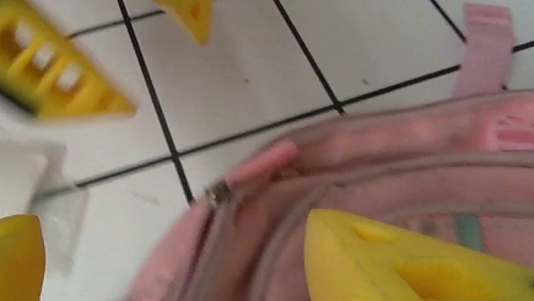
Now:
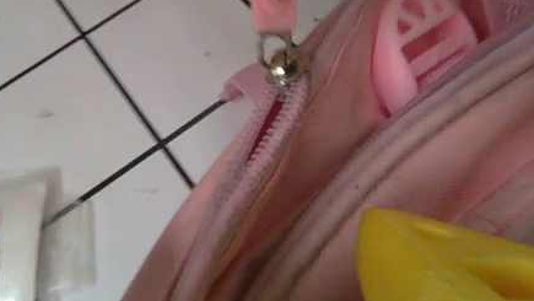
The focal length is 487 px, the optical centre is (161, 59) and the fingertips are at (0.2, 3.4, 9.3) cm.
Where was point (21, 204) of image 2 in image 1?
[17, 171]
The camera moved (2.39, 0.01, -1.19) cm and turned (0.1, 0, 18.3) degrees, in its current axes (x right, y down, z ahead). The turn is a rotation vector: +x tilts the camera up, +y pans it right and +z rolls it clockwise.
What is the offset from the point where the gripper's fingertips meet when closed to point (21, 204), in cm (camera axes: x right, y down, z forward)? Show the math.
In image 1: (17, 171)
Lens distortion: small
With the camera's turn undone = (17, 171) rotated by (-0.1, 0, -18.3) degrees = (60, 211)
Shift in x = 60 − 21 = 39 px
Pixels from centre = 60 − 161 = -101 px
Depth = (focal length × move right − pixels from centre × move ahead) / shift = (487 × 2.39 − (-101) × (-1.19)) / 39 = (1163.93 − 120.19) / 39 = 1043.74 / 39 = 26.8 cm
Right of the camera = (x − centre x) × depth / focal length = (21 − 161) × 26.8 / 487 = -7.7 cm
Down from the camera = (y − centre y) × depth / focal length = (204 − 59) × 26.8 / 487 = 8.0 cm
Offset = (right, down, depth) − fingertips = (-7.7, 8.0, 26.8) − (0.2, 3.4, 9.3) = (-7.9, 4.6, 17.5) cm
Between the fingers? no
